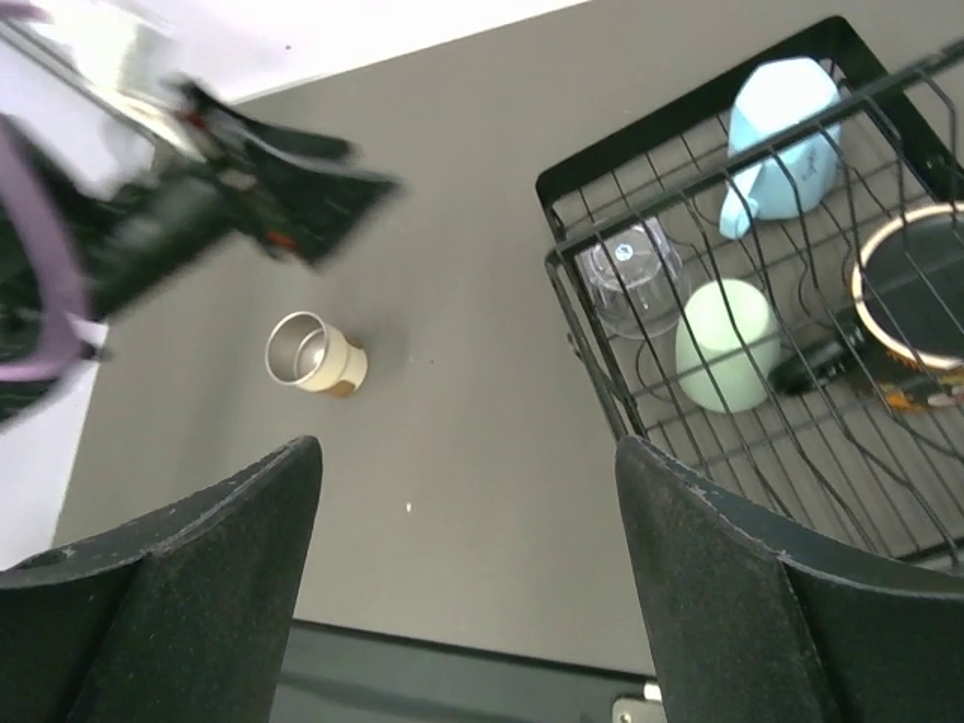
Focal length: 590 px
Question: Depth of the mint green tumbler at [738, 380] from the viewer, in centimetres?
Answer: Roughly 41.3 cm.

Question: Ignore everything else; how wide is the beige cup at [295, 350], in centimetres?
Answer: 6.9 cm, roughly.

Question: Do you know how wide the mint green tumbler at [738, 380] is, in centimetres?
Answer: 6.8 cm, roughly.

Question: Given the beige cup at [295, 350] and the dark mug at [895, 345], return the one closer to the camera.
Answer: The dark mug, I think.

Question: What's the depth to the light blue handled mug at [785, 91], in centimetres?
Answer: About 41.4 cm from the camera.

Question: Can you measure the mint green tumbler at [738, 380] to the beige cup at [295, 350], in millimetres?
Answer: Straight line: 445 mm.

